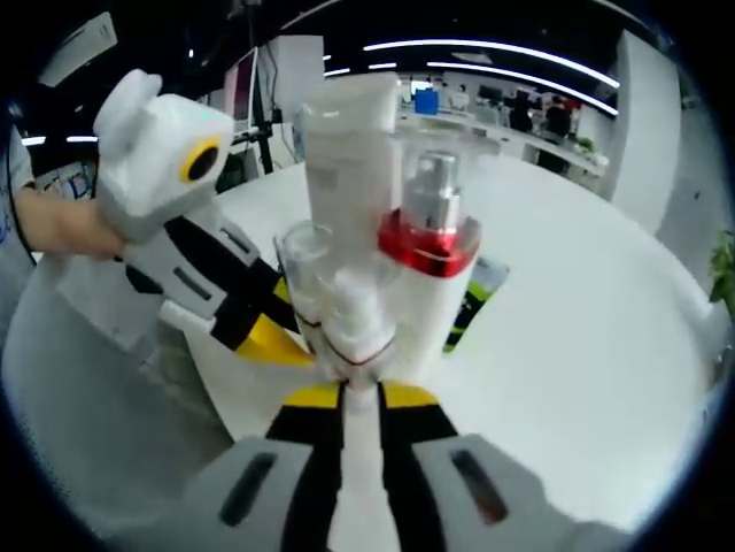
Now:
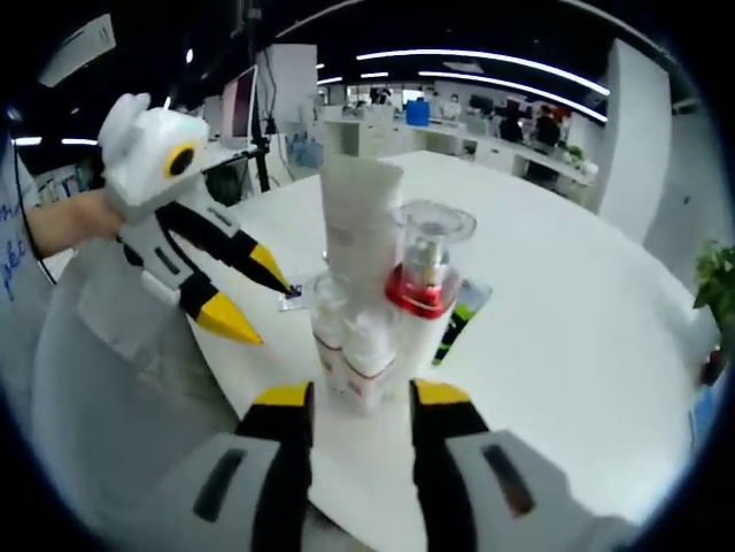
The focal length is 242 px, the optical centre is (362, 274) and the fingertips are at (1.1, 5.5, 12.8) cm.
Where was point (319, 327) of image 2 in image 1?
[294, 295]
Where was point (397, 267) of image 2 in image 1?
[395, 212]
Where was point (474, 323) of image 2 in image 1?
[489, 305]
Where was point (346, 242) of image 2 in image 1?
[330, 183]
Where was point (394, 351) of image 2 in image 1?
[392, 327]
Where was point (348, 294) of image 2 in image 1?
[327, 245]
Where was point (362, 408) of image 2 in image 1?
[356, 404]
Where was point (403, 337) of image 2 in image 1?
[405, 307]
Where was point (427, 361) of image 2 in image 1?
[440, 343]
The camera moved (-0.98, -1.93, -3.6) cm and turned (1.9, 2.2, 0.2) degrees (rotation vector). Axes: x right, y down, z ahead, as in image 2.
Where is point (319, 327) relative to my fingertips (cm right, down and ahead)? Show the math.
In image 1: (294, 295)
Lens distortion: small
Corrected for the turn = (294, 295) rotated by (-1.9, -2.2, -0.2) degrees = (284, 304)
Disparity in x = 284 - 319 = -35 px
Pixels from centre = 284 - 362 = -78 px
Depth = (focal length · move right - pixels from centre · move ahead) / disparity = (242 · (-0.98) - (-78) · (-3.6)) / (-35) = (-237.16 - 280.8) / (-35) = -517.96 / (-35) = 14.8 cm
Right of the camera = (x - centre x) · depth / focal length = (319 - 362) · 14.8 / 242 = -2.6 cm
Down from the camera = (y - centre y) · depth / focal length = (327 - 274) · 14.8 / 242 = 3.2 cm
From the fingertips = (right, down, depth) - fingertips = (-2.6, 3.2, 14.8) - (1.1, 5.5, 12.8) = (-3.7, -2.3, 2.0) cm
Between the fingers? no
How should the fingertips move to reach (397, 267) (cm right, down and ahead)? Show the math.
In image 1: (395, 212)
Lens distortion: small
Corrected for the turn = (395, 212) rotated by (-1.9, -2.2, -0.2) degrees = (385, 221)
Disparity in y = 221 - 267 = -46 px
Pixels from centre = 221 - 274 = -53 px
Depth = (focal length · move down - pixels from centre · move ahead) / disparity = (242 · (-1.93) - (-53) · (-3.6)) / (-46) = (-467.06 - 190.8) / (-46) = -657.86 / (-46) = 14.3 cm
Right of the camera = (x - centre x) · depth / focal length = (397 - 362) · 14.3 / 242 = 2.1 cm
Down from the camera = (y - centre y) · depth / focal length = (267 - 274) · 14.3 / 242 = -0.4 cm
From the fingertips = (right, down, depth) - fingertips = (2.1, -0.4, 14.3) - (1.1, 5.5, 12.8) = (1.0, -5.9, 1.5) cm
Between the fingers? no
